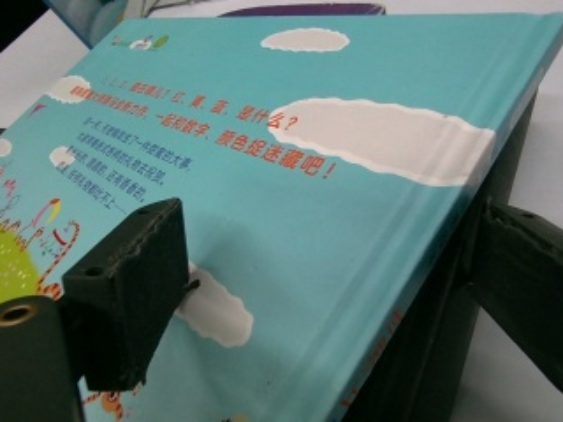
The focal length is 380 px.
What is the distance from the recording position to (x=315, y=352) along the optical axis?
0.242 ft

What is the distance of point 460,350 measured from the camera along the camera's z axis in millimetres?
106

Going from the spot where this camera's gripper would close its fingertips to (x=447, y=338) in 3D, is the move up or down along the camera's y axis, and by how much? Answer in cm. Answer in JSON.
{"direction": "down", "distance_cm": 2.6}

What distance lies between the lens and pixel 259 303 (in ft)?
0.28

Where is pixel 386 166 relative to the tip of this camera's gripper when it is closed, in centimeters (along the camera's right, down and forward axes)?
(1.2, -1.7, -2.1)

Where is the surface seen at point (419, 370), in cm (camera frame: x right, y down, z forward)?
(3.3, 3.8, 8.9)

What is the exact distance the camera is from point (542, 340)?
0.07m

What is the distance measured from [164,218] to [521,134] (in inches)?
4.79

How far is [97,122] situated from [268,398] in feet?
0.55

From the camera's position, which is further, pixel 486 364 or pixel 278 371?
pixel 486 364

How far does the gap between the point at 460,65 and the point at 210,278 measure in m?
0.09

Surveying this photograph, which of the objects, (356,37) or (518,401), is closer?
(518,401)

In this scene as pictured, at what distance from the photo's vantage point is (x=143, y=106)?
0.592 ft

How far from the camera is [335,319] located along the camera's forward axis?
7.6cm

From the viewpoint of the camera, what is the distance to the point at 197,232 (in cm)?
10.6

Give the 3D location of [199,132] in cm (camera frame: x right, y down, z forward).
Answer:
(-3.1, -2.9, 14.5)

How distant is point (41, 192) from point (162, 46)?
0.317 ft

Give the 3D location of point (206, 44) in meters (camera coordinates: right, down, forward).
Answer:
(-0.036, -0.081, 0.187)

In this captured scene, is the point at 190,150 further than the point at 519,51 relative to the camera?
Yes

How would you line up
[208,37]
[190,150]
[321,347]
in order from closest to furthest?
1. [321,347]
2. [190,150]
3. [208,37]

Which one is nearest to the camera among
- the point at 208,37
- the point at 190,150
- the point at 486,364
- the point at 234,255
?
the point at 234,255

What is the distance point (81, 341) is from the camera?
6.5cm

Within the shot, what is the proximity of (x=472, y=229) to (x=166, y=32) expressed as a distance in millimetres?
195

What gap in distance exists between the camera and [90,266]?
0.220ft

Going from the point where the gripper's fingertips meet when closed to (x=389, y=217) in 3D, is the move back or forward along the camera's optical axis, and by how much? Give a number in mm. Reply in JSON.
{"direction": "back", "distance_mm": 29}

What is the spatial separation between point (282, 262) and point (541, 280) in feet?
0.17

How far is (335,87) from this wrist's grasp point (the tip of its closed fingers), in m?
0.05
